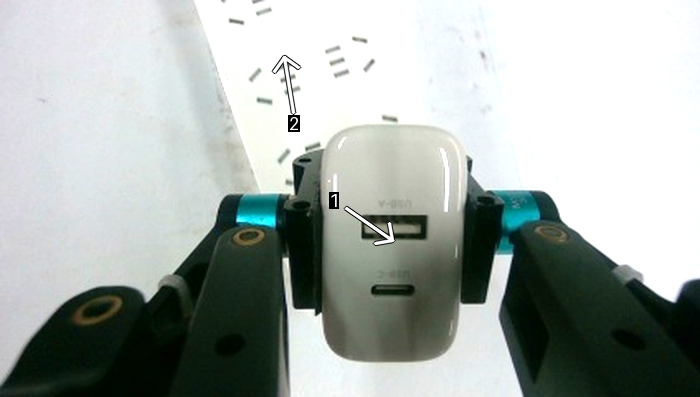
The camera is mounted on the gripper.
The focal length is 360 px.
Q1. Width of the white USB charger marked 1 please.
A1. About 3.5 cm

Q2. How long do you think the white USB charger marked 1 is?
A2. About 6.2 cm

